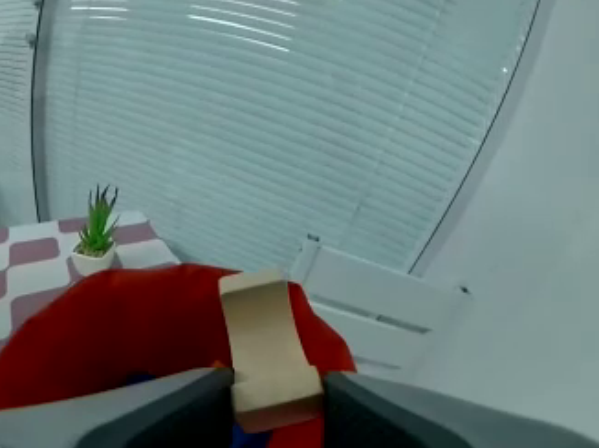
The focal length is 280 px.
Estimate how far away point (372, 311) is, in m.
0.556
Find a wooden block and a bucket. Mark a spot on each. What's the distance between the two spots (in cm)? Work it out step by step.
Wooden block: at (266, 352), depth ≈ 10.9 cm
Bucket: at (96, 324), depth ≈ 14.1 cm
Gap across the image ≈ 10.3 cm
Depth gap = 14.1 - 10.9 = 3.2 cm
Straight-line distance = sqrt(gap across the image^2 + depth gap^2) = sqrt(10.3^2 + 3.2^2) = 10.8 cm
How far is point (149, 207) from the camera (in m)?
0.663
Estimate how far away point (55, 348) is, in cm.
11.7
